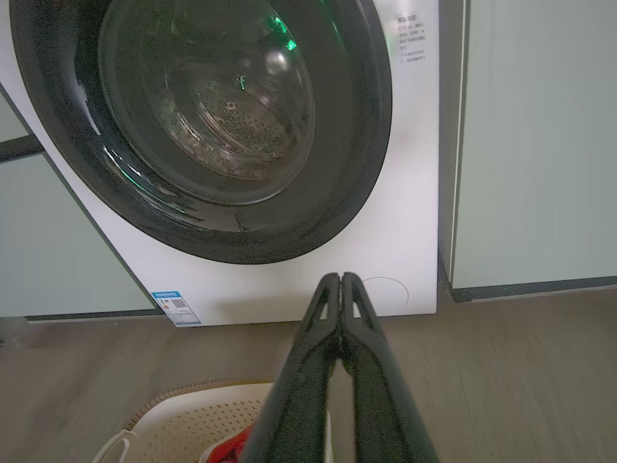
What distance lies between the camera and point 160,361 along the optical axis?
746 millimetres

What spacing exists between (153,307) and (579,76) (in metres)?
0.890

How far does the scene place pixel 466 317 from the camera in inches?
24.55

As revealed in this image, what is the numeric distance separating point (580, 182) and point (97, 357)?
42.08 inches

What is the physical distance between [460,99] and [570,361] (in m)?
0.487

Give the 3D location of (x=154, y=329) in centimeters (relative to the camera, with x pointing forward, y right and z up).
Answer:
(83.3, -38.7, -24.7)

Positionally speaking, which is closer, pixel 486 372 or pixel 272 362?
pixel 486 372

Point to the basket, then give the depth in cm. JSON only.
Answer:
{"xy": [198, 414], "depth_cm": 49.2}

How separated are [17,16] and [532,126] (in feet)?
2.170

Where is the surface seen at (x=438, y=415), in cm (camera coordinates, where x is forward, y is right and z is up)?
(49.2, 20.9, -29.8)

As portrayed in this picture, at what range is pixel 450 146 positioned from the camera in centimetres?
44.2

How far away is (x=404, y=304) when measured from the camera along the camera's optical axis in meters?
0.616

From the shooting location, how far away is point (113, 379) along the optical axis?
2.429 feet

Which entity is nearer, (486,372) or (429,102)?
(429,102)

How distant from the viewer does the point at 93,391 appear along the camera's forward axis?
0.727 m

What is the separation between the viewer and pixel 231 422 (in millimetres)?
503

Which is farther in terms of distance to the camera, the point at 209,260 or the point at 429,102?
the point at 209,260

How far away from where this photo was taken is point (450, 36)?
14.26 inches
